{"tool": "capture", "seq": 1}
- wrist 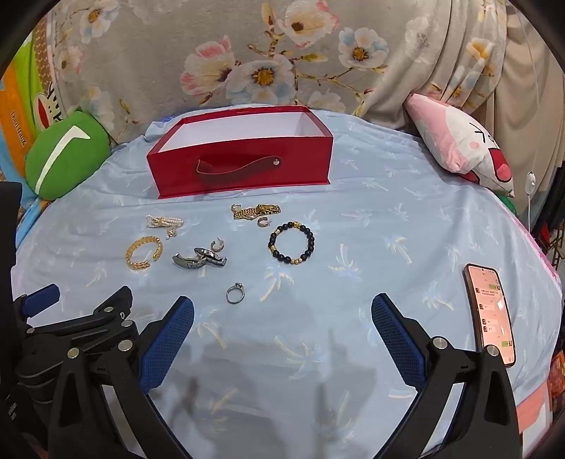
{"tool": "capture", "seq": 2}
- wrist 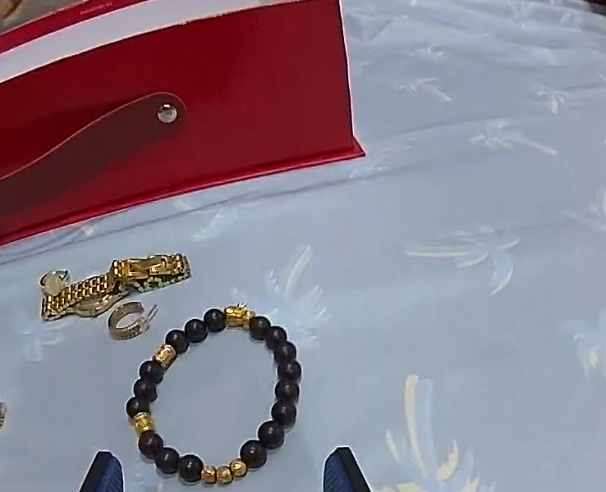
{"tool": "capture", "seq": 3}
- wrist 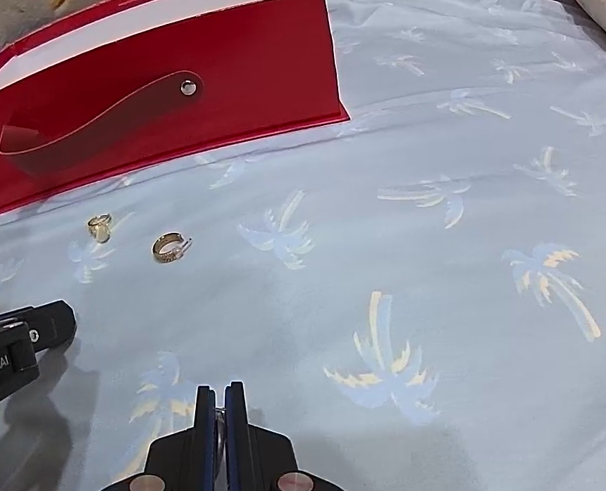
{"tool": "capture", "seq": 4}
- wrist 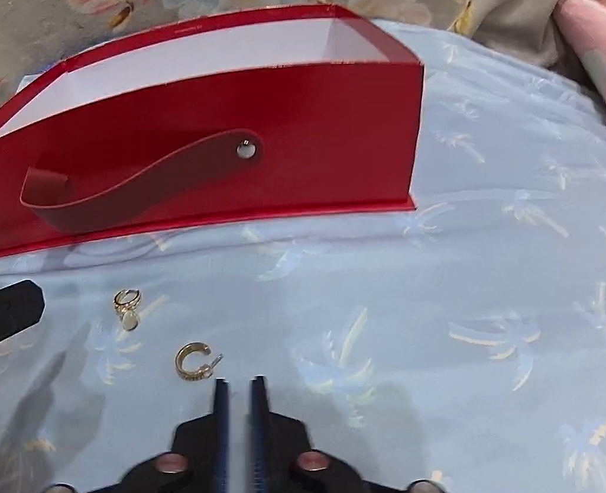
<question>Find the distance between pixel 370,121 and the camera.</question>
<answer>18.6 cm</answer>
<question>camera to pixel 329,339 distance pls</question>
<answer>15.8 cm</answer>
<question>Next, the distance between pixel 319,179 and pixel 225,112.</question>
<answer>6.6 cm</answer>
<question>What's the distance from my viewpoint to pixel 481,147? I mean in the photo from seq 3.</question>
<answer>25.1 cm</answer>
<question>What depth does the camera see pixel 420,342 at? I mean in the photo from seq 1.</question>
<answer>6.6 cm</answer>
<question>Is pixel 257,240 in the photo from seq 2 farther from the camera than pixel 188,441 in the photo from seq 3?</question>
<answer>yes</answer>
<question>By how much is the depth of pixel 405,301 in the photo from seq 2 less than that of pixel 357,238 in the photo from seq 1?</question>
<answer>10.1 cm</answer>
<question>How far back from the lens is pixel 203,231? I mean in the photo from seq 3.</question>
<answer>22.5 cm</answer>
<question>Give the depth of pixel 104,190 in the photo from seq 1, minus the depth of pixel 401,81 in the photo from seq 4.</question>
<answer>24.1 cm</answer>
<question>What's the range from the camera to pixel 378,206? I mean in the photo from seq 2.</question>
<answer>24.2 cm</answer>
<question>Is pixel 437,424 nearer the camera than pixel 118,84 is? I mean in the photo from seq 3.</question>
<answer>yes</answer>
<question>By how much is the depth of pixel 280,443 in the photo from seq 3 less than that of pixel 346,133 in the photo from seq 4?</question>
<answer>9.6 cm</answer>
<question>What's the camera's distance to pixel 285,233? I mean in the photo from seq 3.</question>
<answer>21.5 cm</answer>
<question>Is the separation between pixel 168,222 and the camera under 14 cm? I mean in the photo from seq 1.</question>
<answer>no</answer>
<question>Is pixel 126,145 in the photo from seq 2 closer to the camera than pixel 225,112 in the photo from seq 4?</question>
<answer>no</answer>
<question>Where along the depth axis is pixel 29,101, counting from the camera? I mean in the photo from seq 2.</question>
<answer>22.7 cm</answer>
